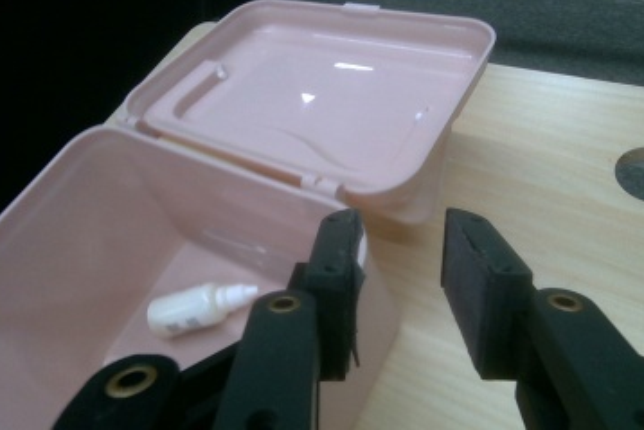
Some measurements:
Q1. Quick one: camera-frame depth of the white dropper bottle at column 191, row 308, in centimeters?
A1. Around 28.1 centimeters

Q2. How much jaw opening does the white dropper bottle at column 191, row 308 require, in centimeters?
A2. Around 2.9 centimeters

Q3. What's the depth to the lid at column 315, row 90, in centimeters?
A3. Around 27.9 centimeters

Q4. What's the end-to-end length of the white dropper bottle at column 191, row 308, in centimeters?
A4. Around 8.3 centimeters

